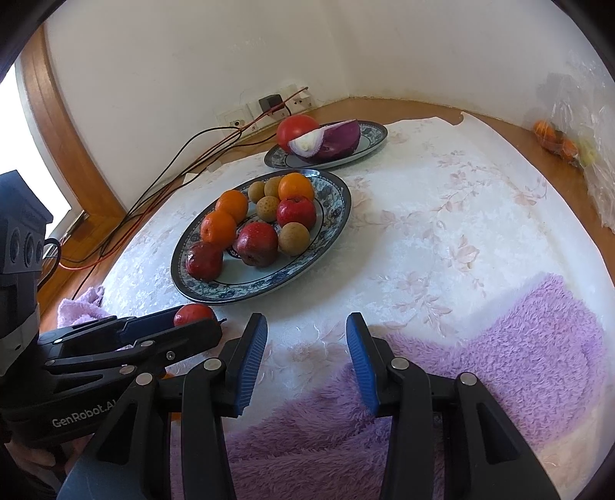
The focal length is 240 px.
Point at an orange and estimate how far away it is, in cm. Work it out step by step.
Location: (293, 184)
Edges: (278, 186), (312, 186)
Size in pixels = 312 - 278 = 34 px
Actual size ≈ 3.0 cm
Depth = focal length × actual size / size in pixels = 240 × 3.0 / 34 = 21.2 cm
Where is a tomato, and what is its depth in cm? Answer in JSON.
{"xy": [295, 125], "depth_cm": 29.2}
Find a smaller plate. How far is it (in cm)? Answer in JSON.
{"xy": [374, 132], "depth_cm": 29.1}
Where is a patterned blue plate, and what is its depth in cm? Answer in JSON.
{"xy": [240, 282], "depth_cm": 17.4}
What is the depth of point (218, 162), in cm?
43.8
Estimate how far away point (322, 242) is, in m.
0.17
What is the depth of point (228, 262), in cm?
19.6
